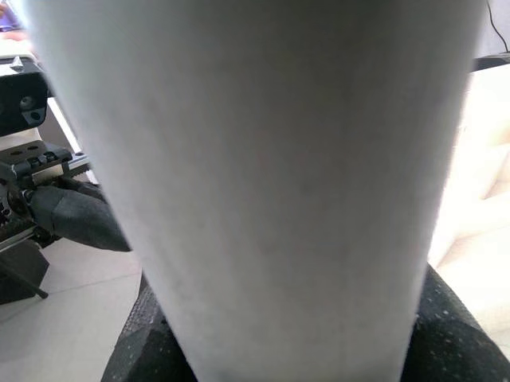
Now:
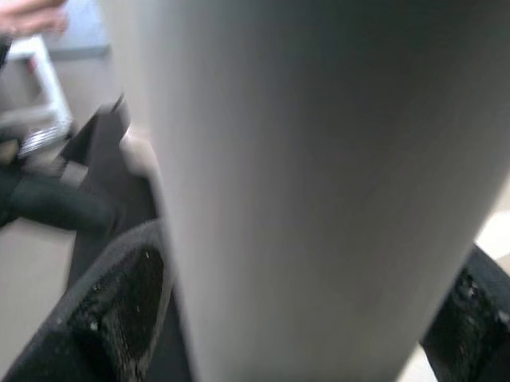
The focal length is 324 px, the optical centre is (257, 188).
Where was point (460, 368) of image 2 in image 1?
on the gripper
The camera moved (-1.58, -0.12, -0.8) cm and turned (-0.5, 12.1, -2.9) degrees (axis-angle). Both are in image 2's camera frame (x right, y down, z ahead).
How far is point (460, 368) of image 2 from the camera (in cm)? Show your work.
In image 1: it moves with the camera, so can't triangulate
Estimated depth ≈ 6.4 cm
